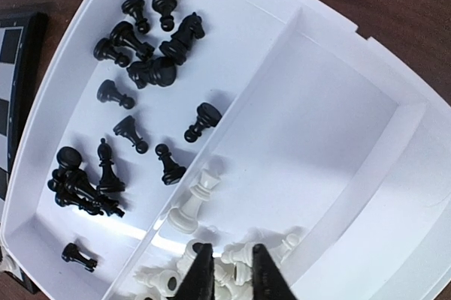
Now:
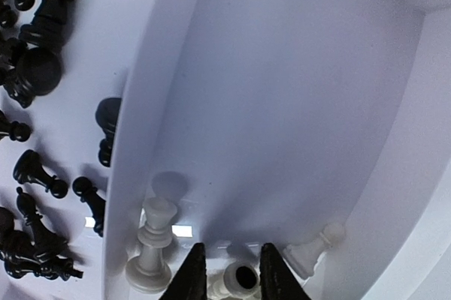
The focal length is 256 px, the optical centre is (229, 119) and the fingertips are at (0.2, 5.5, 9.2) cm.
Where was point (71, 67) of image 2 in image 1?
[182, 76]
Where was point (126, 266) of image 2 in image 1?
[170, 211]
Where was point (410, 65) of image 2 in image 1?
[380, 134]
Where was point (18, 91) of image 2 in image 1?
[141, 77]
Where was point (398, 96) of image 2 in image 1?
[367, 151]
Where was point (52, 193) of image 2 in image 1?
[136, 148]
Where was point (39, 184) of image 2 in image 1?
[130, 140]
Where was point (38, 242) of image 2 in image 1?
[104, 180]
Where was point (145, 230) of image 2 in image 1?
[197, 187]
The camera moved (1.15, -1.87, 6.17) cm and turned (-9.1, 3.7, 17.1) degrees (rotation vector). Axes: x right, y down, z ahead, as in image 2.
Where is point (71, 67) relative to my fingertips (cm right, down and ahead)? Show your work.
Same point in image 1: (182, 76)
Lens distortion: too large to triangulate
Depth ≈ 8.0 cm
Right of the camera ≈ -5.8 cm
Down from the camera ≈ -1.9 cm
From the fingertips = (right, down, depth) − fingertips = (-5.8, -1.9, 8.0) − (0.2, 5.5, 9.2) = (-6.0, -7.4, -1.2) cm
Between the fingers? no
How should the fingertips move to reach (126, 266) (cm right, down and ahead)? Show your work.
Same point in image 1: (170, 211)
Lens distortion: too large to triangulate
Depth ≈ 8.3 cm
Right of the camera ≈ -4.0 cm
Down from the camera ≈ 5.8 cm
From the fingertips = (right, down, depth) − fingertips = (-4.0, 5.8, 8.3) − (0.2, 5.5, 9.2) = (-4.2, 0.3, -0.9) cm
Between the fingers? maybe
